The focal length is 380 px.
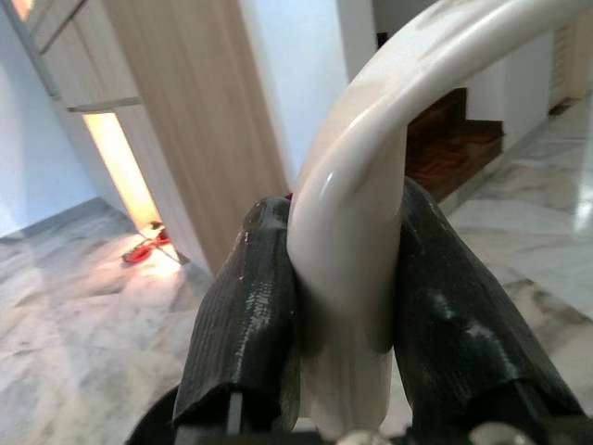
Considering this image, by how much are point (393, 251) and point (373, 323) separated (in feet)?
0.051

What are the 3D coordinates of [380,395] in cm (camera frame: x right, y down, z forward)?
(2.0, 4.4, 9.0)

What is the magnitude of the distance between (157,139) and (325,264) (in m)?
1.163

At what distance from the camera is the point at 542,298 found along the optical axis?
102.8cm

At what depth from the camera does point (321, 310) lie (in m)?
0.068

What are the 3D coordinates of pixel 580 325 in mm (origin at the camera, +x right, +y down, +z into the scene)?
(711, 278, 935)

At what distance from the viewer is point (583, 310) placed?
3.180 ft

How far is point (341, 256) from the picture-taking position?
61mm

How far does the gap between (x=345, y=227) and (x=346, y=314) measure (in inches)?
0.74

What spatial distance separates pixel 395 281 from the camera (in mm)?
65

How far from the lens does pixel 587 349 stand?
0.884 m

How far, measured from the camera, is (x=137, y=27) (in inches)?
40.46

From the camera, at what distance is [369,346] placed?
0.074m

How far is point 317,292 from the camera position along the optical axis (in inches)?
2.59

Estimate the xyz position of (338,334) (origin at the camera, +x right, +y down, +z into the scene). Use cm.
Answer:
(0.8, 2.3, 7.1)
